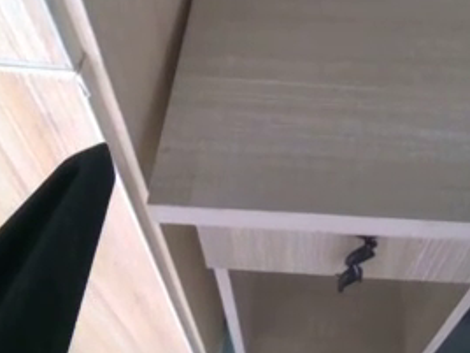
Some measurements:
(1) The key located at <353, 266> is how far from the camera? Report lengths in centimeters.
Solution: Approximately 45.6 cm.
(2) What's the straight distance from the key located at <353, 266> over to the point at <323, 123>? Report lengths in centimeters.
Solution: Best guess: 11.6 cm.
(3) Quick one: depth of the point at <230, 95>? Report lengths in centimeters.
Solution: 48.1 cm.
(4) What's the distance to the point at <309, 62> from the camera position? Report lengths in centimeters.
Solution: It's about 49.9 cm away.
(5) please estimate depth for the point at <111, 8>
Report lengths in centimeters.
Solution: I'd say 37.9 cm.
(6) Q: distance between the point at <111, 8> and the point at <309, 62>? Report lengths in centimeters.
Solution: I'd say 18.8 cm.
